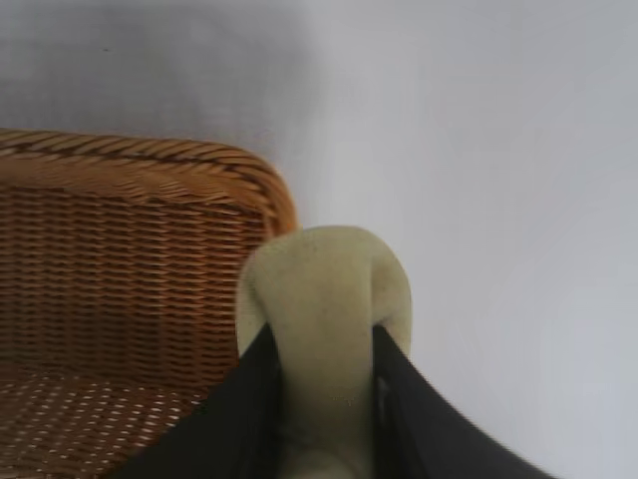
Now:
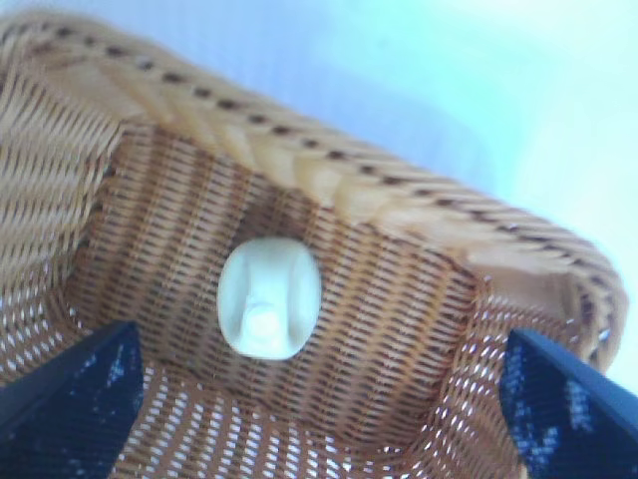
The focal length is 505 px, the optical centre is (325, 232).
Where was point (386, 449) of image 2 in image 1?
hidden
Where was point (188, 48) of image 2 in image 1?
out of view
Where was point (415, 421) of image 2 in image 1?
hidden
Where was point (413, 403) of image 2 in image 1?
hidden
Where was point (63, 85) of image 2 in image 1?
out of view
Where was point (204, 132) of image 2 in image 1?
out of view
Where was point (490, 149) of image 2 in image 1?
[243, 102]
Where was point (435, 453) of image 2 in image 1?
hidden
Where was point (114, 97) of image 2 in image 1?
out of view
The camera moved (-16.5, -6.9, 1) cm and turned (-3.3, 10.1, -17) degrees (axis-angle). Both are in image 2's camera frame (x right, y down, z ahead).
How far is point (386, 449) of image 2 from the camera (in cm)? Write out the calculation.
Same point in image 1: hidden, so can't triangulate
Depth by eye ~ 29.6 cm
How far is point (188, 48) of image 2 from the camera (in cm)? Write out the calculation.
Same point in image 1: out of view, so can't triangulate
Depth by eye ~ 27.2 cm
